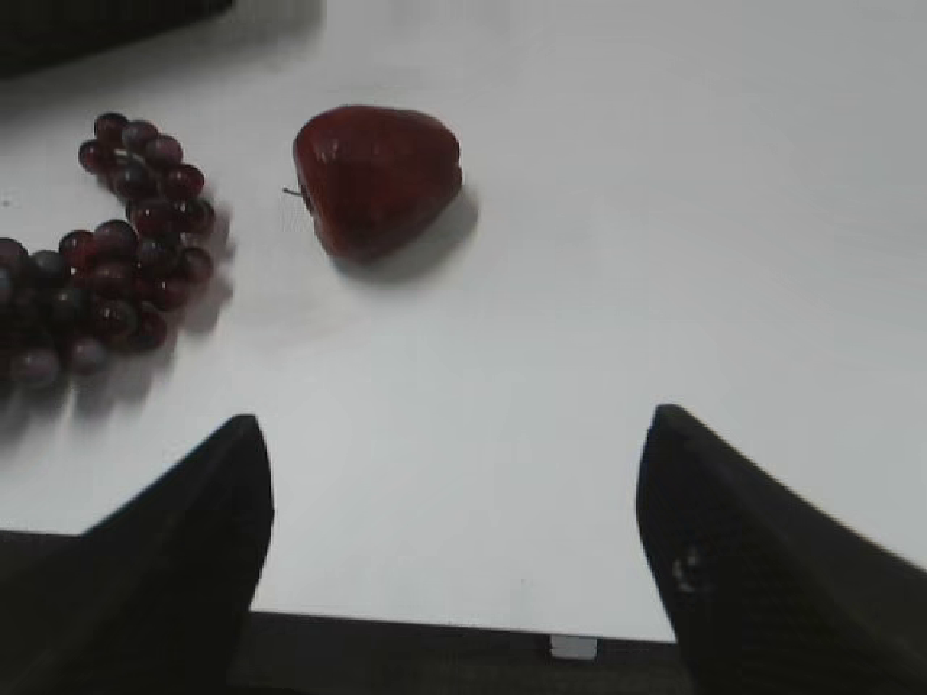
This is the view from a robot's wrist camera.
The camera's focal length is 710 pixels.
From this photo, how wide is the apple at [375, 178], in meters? 0.077 m
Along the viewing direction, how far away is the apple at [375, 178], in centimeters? 31.3 cm
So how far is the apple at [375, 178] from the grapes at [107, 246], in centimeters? 12.1 cm
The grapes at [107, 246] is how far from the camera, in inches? 12.4 in
